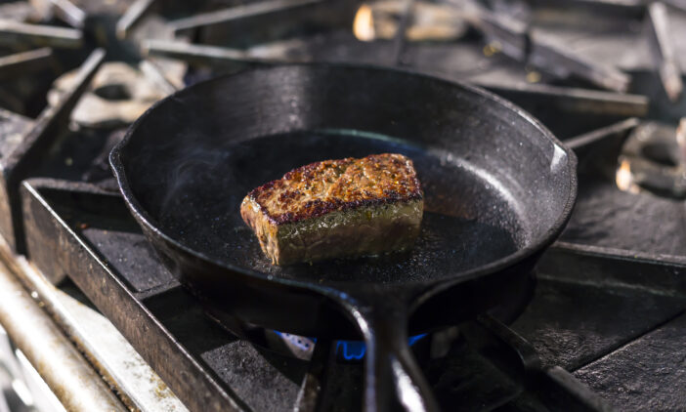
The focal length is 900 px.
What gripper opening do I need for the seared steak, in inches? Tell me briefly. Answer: 2.3 inches wide.
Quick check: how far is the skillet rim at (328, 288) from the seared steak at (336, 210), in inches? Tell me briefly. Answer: Looks like 3.9 inches.
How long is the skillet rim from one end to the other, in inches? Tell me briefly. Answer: About 9.4 inches, I think.
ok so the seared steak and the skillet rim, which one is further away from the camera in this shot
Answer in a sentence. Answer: The seared steak is more distant.
